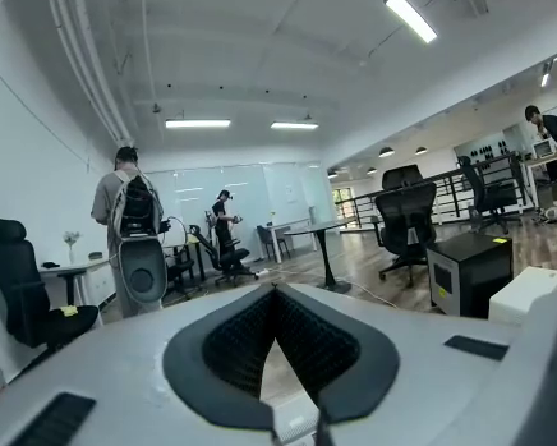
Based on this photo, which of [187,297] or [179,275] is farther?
[179,275]

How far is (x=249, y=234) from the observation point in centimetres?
448.1

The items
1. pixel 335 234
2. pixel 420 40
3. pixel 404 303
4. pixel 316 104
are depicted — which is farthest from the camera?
pixel 335 234

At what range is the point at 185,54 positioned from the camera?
2150 millimetres

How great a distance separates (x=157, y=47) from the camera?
184.6 cm

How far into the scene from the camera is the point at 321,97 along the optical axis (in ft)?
13.92

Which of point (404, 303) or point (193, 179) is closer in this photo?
point (404, 303)

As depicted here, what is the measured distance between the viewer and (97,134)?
2.29m

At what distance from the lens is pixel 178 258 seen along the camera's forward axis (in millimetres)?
2923

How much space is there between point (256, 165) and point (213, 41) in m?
3.00

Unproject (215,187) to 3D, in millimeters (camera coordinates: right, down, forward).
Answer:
(-1451, -797, 4212)

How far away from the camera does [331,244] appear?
450.6 centimetres

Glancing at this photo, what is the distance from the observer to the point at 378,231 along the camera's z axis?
6.286 ft

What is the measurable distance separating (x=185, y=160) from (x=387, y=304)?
4.41 meters

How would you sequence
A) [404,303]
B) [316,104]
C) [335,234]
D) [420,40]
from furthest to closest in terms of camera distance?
[335,234]
[316,104]
[420,40]
[404,303]

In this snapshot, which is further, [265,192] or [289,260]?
[265,192]

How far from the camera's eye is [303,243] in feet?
16.82

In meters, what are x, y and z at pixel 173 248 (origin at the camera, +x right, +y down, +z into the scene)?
(-1.922, 0.518, 3.299)

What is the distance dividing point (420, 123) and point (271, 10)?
138.22 inches

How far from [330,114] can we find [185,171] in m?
4.19

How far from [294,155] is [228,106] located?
94.58 inches

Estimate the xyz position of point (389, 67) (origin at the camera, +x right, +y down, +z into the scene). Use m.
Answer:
(2.520, -3.325, 3.067)

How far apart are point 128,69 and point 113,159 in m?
1.86
